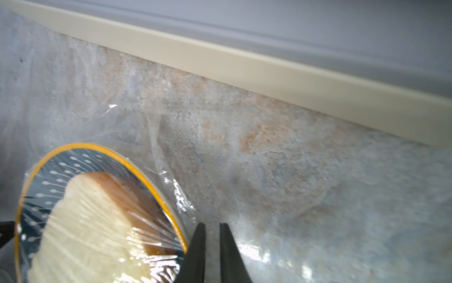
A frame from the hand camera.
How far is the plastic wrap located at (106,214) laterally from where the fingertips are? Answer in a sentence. The side-to-side move that centers the gripper on the plastic wrap is 7.8 centimeters to the left.
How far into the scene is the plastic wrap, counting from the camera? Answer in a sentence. The distance from the camera to the plastic wrap is 11.1 centimeters.
